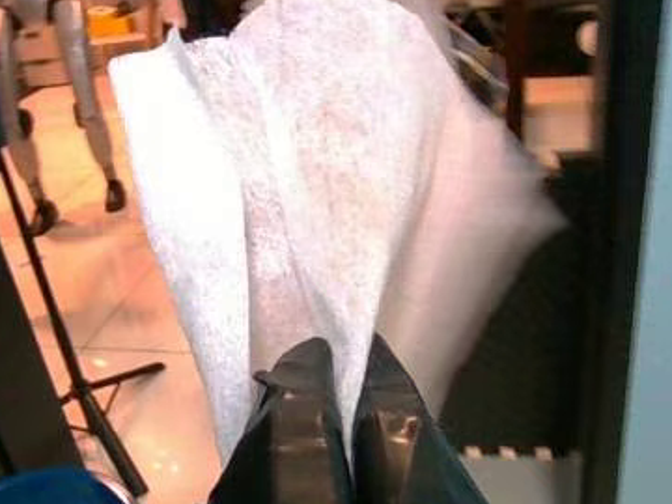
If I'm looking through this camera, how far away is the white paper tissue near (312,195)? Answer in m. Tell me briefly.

0.113 m or so.

